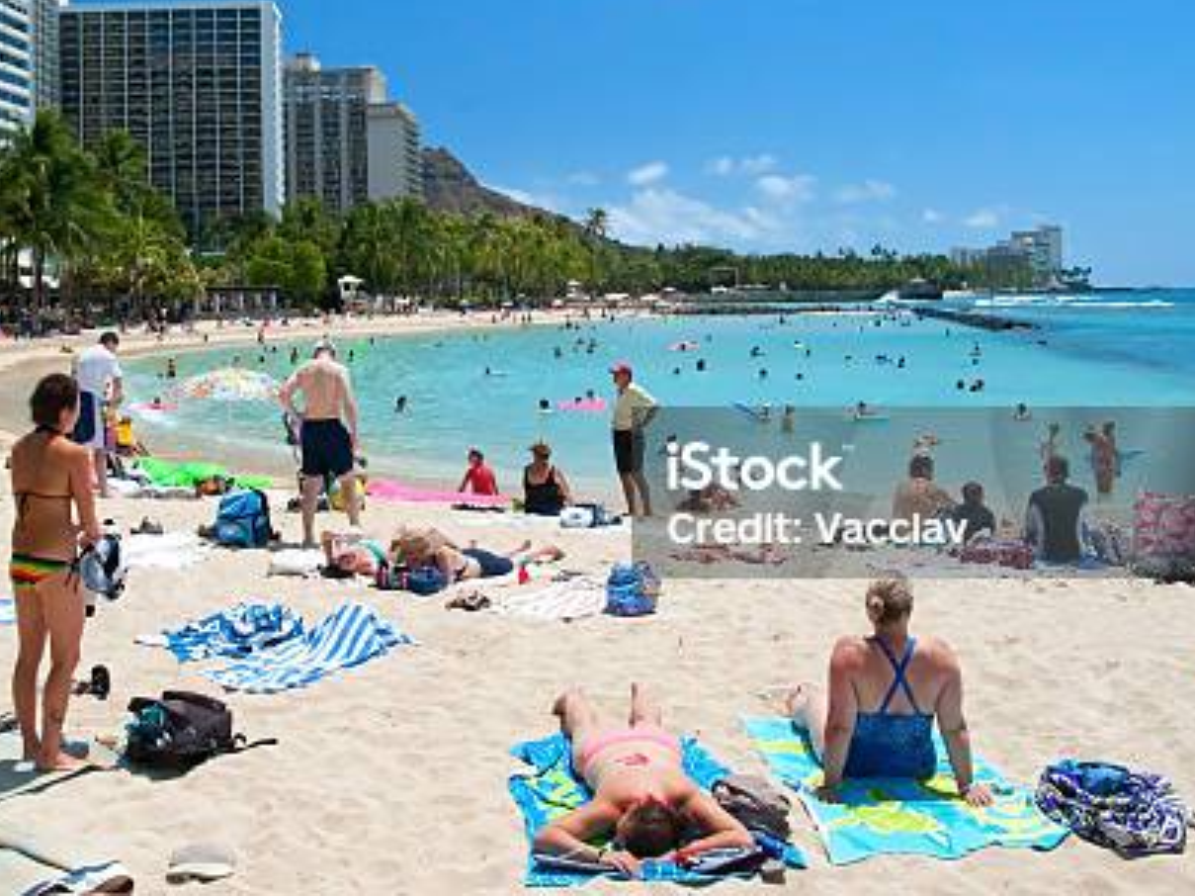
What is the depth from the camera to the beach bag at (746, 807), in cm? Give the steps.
Opposite edges: (719, 779), (789, 838)
Real size across the view ≈ 34.1 cm
Apparent size = √((789 - 719)² + (838 - 779)²) = 92 px
Focal length ≈ 1180 px
Distance from the camera = focal length · real size / apparent size = 1180 · 34.1 / 92 = 437.4 cm
